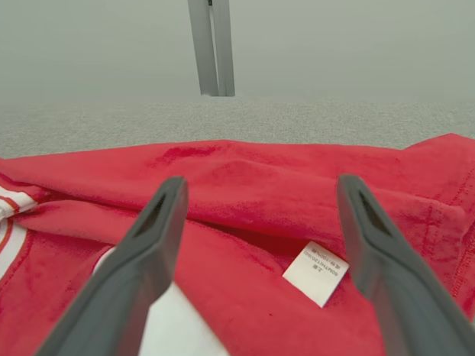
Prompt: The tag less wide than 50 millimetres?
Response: yes

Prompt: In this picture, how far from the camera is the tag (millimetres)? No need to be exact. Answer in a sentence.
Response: The camera is 201 millimetres from the tag.

